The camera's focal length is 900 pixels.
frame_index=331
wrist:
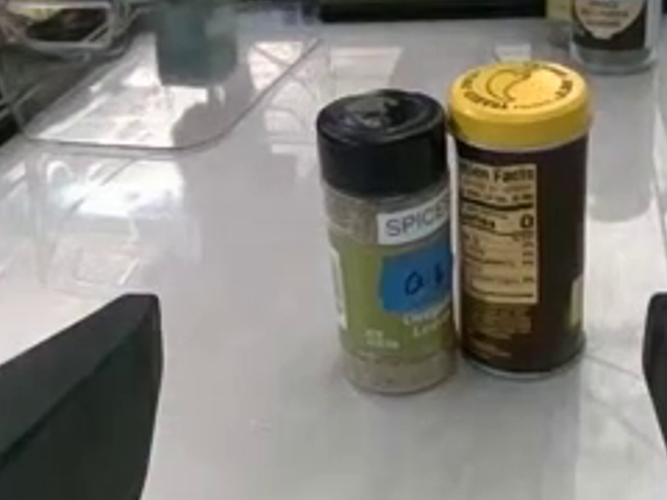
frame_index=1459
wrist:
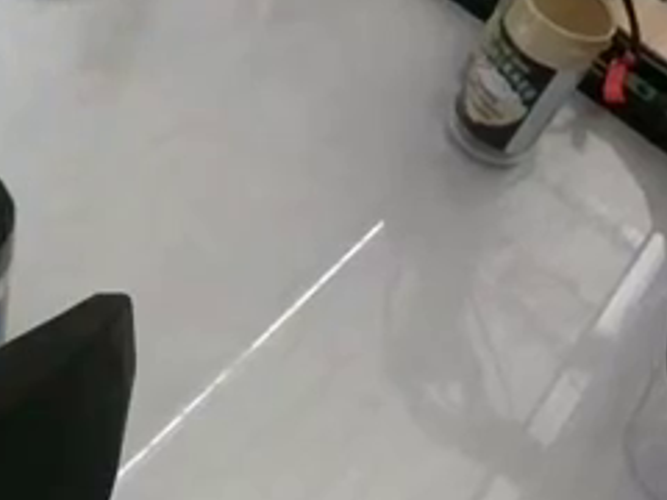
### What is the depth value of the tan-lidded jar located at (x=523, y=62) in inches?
about 20.1 in

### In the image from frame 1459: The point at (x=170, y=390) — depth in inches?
about 16.3 in

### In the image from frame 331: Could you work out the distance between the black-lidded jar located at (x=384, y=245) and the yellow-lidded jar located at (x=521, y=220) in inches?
about 1.9 in

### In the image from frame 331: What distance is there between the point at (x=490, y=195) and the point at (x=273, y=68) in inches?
about 15.3 in

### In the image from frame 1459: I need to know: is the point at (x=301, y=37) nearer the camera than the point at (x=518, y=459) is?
no

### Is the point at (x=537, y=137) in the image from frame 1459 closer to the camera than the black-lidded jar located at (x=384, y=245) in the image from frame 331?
no

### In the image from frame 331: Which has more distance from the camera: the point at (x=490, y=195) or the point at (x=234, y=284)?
the point at (x=234, y=284)

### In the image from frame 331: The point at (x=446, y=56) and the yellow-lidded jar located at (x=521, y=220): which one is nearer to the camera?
the yellow-lidded jar located at (x=521, y=220)

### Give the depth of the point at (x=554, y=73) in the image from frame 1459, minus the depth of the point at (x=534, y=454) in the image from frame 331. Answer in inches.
7.7 in

